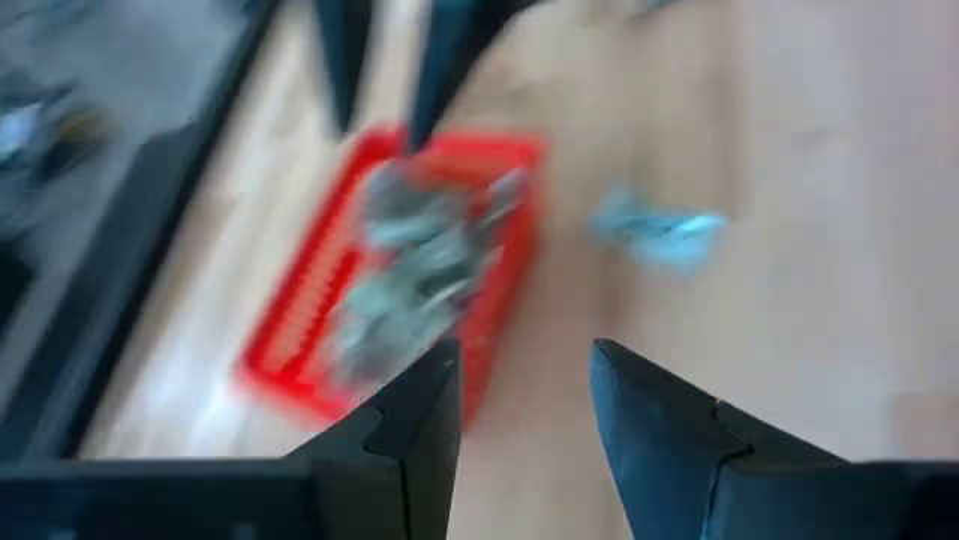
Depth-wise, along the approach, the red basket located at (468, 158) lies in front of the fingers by 0.156 m.
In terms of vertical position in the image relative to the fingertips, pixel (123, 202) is further up.
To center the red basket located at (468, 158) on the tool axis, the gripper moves 0.019 m to the left and 0.026 m up.
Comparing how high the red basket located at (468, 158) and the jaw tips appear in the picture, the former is higher.
